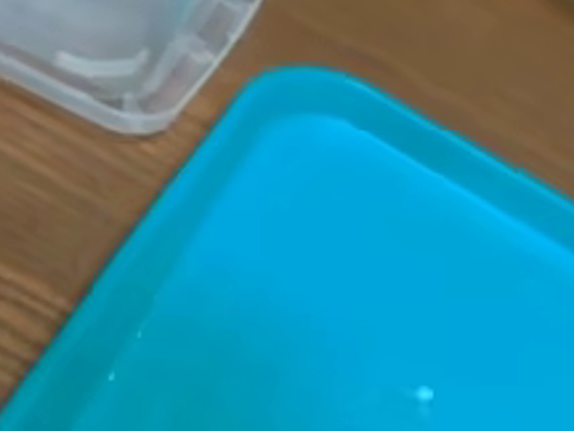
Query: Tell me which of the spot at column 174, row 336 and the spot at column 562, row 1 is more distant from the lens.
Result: That's the spot at column 562, row 1.
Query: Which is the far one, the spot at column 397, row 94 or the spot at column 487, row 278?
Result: The spot at column 397, row 94 is the more distant one.
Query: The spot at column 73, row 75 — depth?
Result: Depth: 32.3cm.
